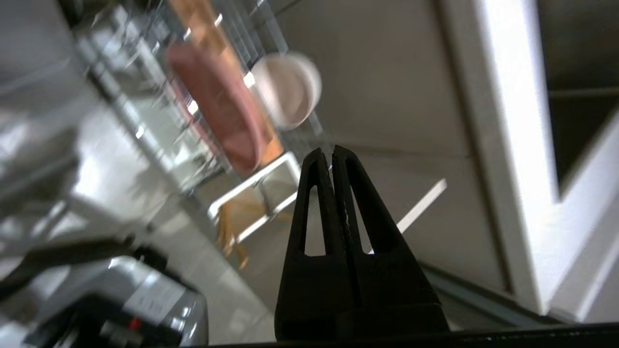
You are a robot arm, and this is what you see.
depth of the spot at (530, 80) ~39.9 centimeters
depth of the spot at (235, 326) ~117.1 centimeters
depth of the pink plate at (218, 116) ~46.2 centimeters
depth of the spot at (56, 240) ~85.0 centimeters
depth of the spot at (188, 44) ~42.0 centimeters
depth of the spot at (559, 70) ~72.5 centimeters
